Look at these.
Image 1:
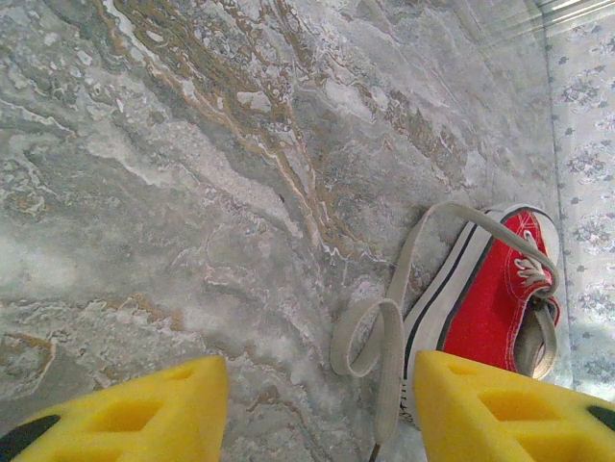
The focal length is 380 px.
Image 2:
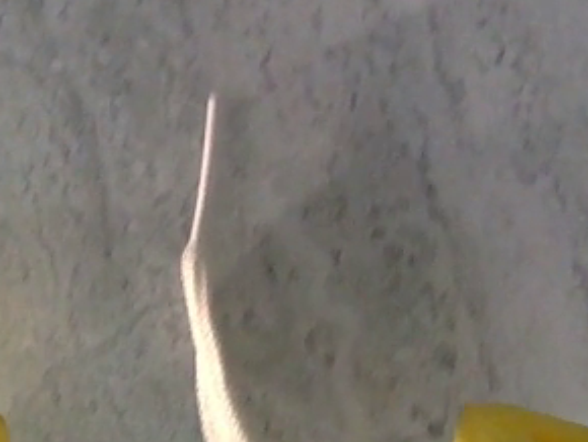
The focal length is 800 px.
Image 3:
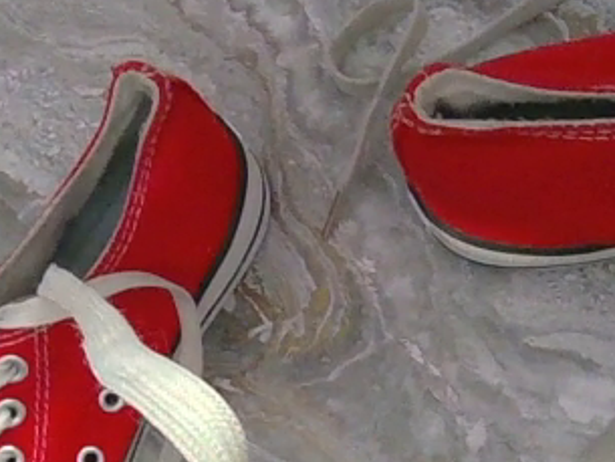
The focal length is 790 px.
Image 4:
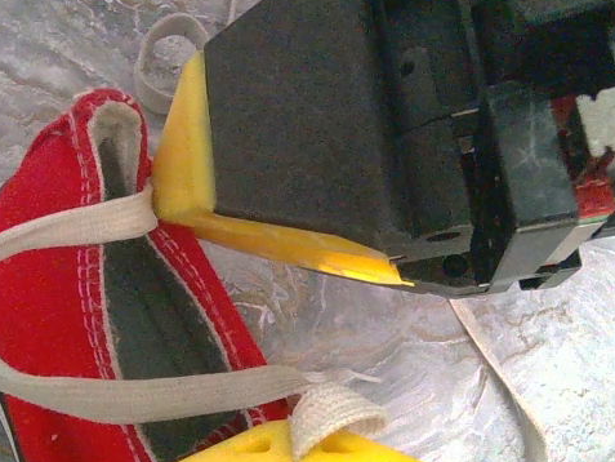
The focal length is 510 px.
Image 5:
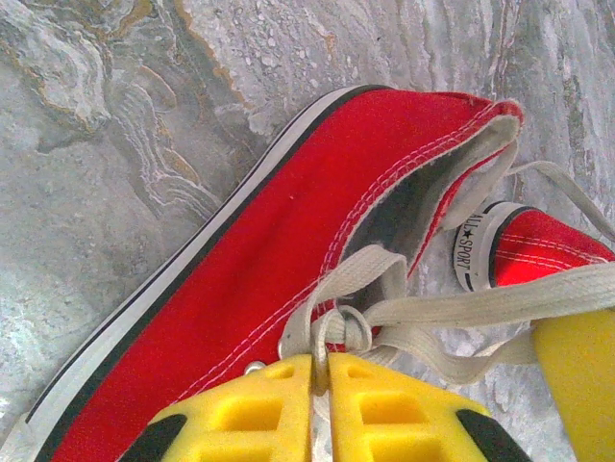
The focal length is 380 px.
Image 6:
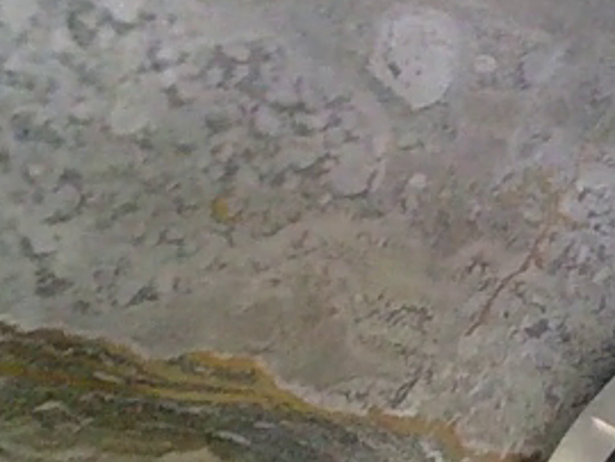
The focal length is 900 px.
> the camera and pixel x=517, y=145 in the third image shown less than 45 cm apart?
Yes
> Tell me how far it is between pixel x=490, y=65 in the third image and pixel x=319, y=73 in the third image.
8.1 cm
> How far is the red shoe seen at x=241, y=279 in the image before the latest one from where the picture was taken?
11.5 cm
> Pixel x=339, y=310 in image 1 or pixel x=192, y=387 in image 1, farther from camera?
Pixel x=339, y=310 in image 1
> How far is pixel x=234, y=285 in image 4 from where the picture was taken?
19.6 cm
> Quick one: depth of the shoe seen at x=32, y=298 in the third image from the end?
11.2 cm
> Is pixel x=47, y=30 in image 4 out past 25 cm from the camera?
No
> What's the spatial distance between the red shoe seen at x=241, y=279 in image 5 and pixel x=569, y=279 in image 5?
8.5 cm
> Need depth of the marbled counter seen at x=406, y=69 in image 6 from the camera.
8.5 cm
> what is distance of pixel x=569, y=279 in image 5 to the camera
8.2 cm
